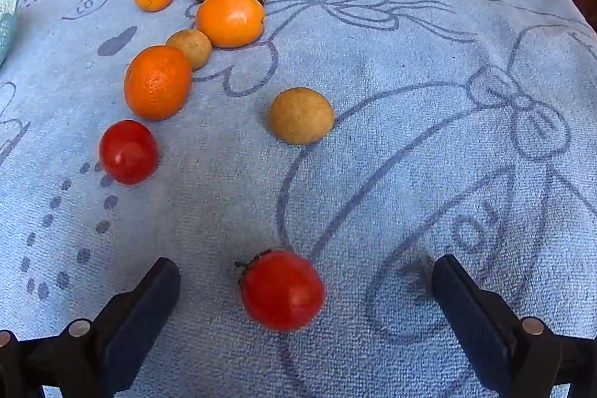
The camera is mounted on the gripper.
Taking depth into account, the blue printed towel seen at (414, 59) and the red tomato seen at (281, 290) are 15 cm apart.
Side to side, the width of the red tomato is about 3 cm.
Of the red tomato and the blue printed towel, the more remote from the camera is the blue printed towel.
